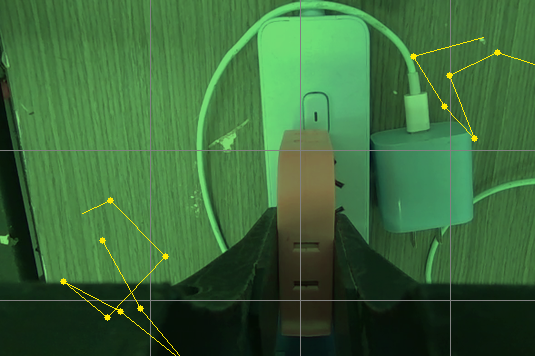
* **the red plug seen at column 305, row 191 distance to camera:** 4.6 inches
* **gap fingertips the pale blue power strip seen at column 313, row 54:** 2.5 inches
